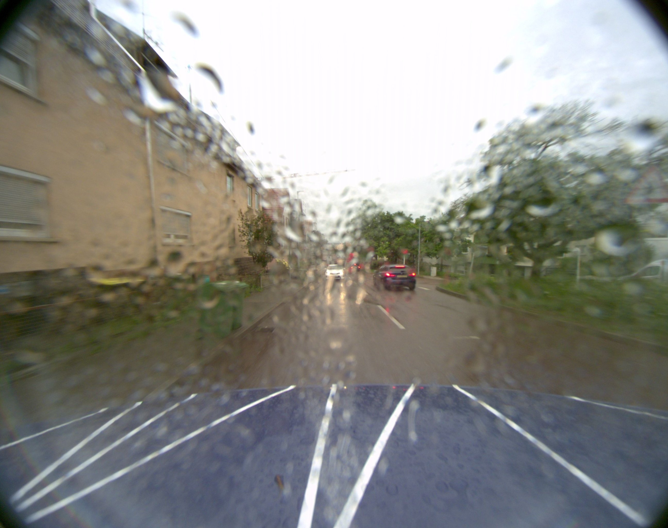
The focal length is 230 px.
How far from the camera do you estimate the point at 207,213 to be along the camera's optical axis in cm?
1112

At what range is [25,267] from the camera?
4.58 m

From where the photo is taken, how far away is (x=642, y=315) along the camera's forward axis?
15.8ft

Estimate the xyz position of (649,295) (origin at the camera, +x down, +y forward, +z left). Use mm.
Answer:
(596, 4829, -6474)

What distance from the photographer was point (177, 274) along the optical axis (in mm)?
9102

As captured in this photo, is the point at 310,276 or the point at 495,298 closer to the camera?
the point at 495,298

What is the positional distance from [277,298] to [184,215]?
16.5 ft

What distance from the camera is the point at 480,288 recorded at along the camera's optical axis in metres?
10.5

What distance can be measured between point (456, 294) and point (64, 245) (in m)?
12.7

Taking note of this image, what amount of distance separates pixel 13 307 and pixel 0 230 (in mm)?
2839

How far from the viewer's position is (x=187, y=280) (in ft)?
27.3

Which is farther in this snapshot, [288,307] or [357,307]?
[288,307]

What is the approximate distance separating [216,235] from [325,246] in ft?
213

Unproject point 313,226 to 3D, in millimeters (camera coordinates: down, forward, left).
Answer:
(-9760, 56779, 5328)

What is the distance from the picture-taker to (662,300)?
15.1 feet

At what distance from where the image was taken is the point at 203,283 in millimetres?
9932

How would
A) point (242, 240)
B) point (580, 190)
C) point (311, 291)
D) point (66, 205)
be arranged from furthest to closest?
point (242, 240), point (311, 291), point (580, 190), point (66, 205)

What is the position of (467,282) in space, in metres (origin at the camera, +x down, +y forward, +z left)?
(0.79, 11.43, -6.42)

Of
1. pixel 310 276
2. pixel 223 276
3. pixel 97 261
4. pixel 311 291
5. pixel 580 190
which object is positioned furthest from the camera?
pixel 310 276

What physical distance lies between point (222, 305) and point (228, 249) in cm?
984

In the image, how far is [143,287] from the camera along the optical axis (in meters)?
6.37

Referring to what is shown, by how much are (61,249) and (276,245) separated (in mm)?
9507

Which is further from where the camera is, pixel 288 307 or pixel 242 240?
pixel 242 240
